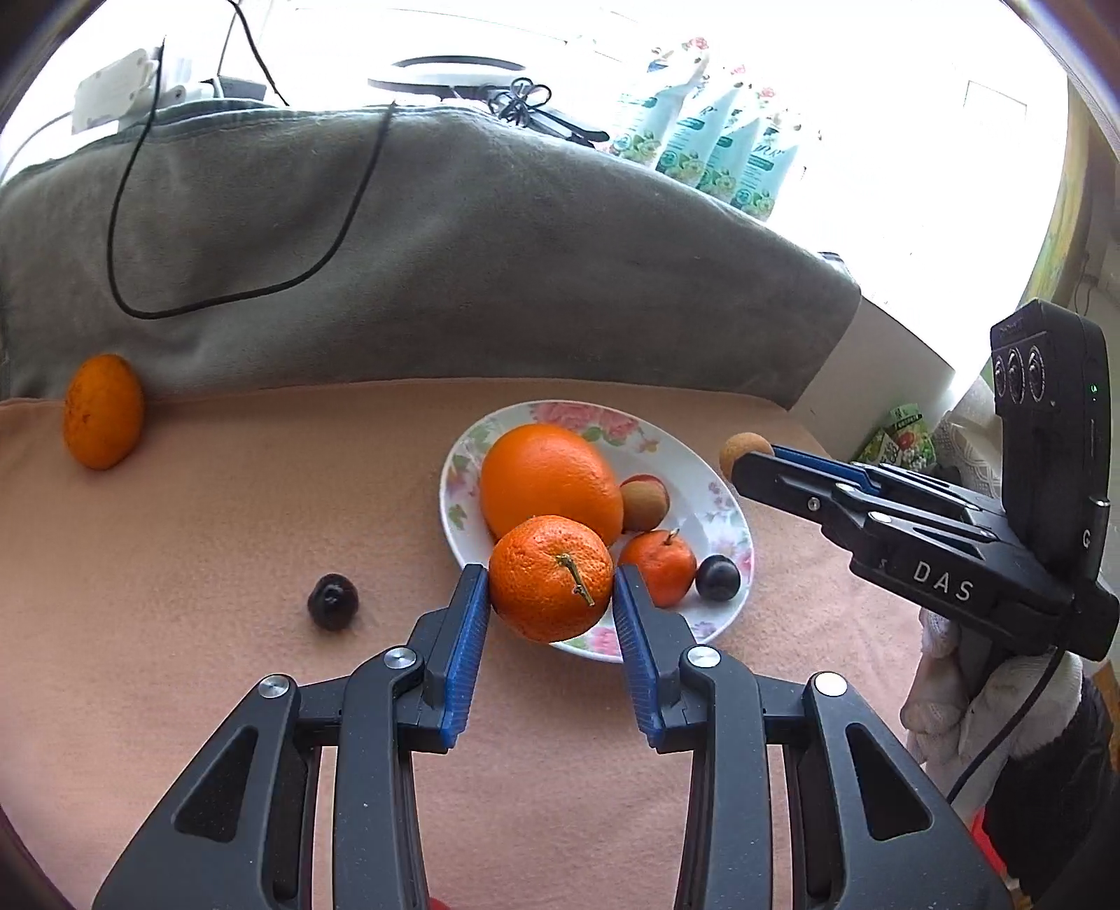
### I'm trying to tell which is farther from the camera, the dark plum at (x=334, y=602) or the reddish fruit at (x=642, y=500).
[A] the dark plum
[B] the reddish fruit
B

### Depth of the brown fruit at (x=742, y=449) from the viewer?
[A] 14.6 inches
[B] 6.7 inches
B

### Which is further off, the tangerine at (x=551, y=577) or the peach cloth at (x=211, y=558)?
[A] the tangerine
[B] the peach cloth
B

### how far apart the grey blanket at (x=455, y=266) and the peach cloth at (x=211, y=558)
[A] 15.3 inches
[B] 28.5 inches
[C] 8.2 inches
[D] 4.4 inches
C

